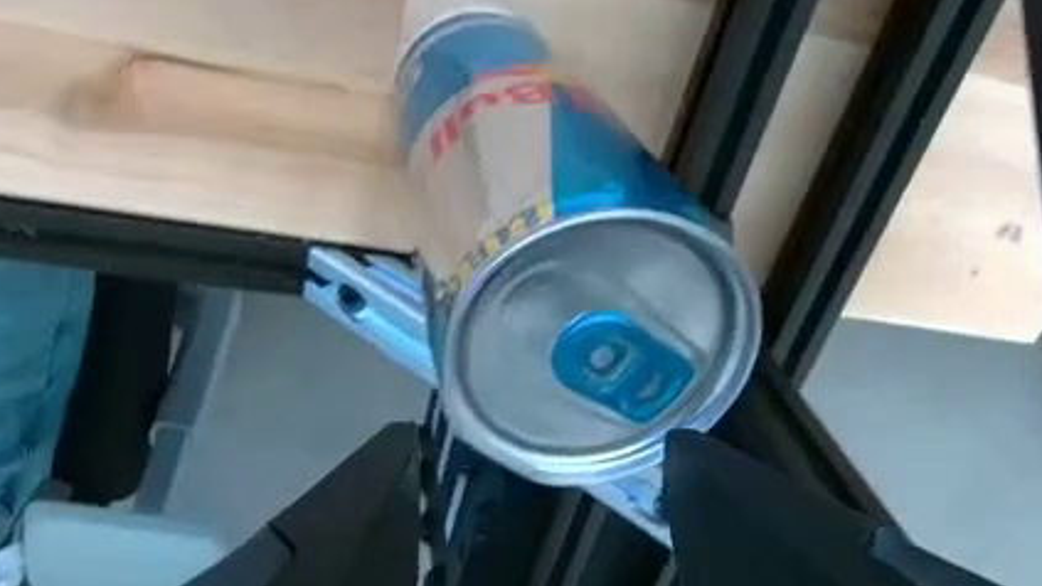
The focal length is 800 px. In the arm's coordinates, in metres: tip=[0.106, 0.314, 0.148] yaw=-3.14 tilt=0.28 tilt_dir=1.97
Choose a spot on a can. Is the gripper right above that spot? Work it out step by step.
Can: pixel (589, 294)
Where the gripper would land: (538, 355)
Offset right in the picture ≈ 0.008 m
Offset up in the picture ≈ 0.010 m
Picture right, in the arm's axes = (cos(yaw), sin(yaw)) = (cos(-3.14), sin(-3.14)) = (-1.000, -0.002)
Picture up, in the arm's axes = (-sin(yaw), cos(yaw)) = (0.002, -1.000)
Move = offset right × picture right + offset up × picture up = 0.008 × (-1.000, -0.002) + 0.010 × (0.002, -1.000) = (-0.008, -0.010) m
Goal = tip + move = (0.106, 0.314) + (-0.008, -0.010) = (0.098, 0.304) m
Distance to move = √((-0.008)² + (-0.010)²) = 0.013 m
Lined up (within 0.02 m)? 0.013 < 0.02, so yes
